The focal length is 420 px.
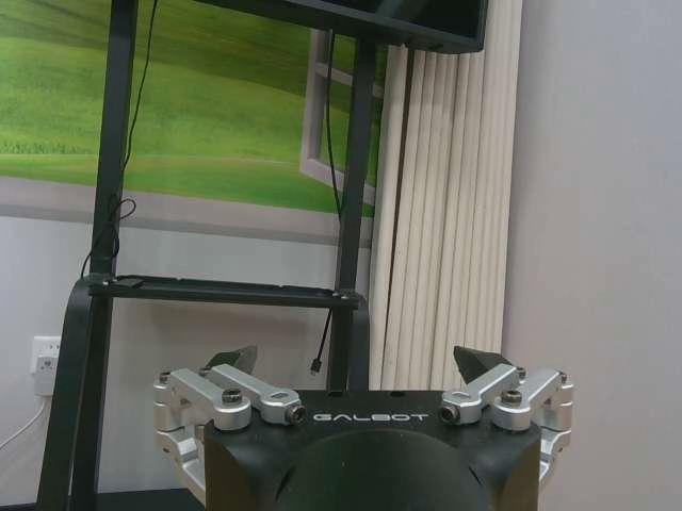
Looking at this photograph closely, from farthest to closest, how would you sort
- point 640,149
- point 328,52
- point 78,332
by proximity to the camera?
point 328,52, point 640,149, point 78,332

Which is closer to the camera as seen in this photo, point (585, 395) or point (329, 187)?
point (585, 395)

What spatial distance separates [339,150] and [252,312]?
1.544 ft

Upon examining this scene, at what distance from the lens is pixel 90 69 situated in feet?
2.94

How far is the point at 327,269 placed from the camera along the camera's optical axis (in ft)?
3.59

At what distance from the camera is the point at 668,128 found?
76.4 cm

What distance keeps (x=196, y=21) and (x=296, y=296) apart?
0.69 metres

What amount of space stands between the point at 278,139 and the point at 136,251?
428 mm

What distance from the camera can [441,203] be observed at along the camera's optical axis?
1.02 metres

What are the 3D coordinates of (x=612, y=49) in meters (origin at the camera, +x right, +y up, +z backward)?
(0.592, 0.450, -0.876)

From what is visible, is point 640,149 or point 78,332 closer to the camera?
point 78,332

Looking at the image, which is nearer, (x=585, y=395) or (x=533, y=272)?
(x=585, y=395)

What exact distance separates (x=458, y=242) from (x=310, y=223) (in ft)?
1.23

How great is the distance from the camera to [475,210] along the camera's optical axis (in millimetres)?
1041

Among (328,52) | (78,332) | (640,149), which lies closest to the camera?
(78,332)

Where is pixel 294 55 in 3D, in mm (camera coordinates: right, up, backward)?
(-100, 509, -1030)

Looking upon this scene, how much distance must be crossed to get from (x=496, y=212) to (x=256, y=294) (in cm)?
65.4

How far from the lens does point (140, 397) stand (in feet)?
3.18

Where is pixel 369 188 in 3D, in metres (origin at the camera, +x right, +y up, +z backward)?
(0.090, 0.187, -1.099)

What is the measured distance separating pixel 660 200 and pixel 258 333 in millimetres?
898

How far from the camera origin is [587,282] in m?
0.89

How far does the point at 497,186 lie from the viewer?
1.05m

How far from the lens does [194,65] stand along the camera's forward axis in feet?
3.15
